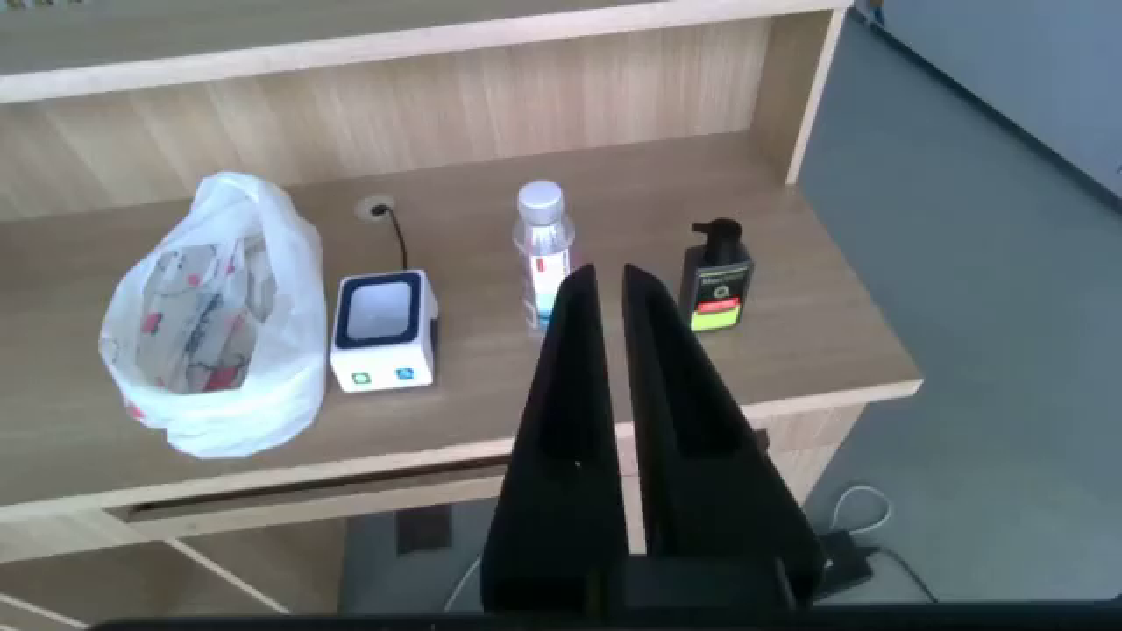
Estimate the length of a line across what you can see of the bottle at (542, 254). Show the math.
Physical size ≈ 4.4 cm
Edge pixels: (519, 252), (568, 258)
Apparent size = √((568 - 519)² + (258 - 252)²) = 49 px
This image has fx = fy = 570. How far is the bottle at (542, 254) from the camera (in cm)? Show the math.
Distance from the camera = focal length · physical size / apparent size = 570 · 4.4 / 49 = 51.2 cm
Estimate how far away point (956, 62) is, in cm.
228.8
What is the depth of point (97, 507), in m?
0.562
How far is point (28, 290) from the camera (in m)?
0.732
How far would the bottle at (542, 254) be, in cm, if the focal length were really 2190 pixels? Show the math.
Distance from the camera = focal length · physical size / apparent size = 2190 · 4.4 / 49 = 196.7 cm
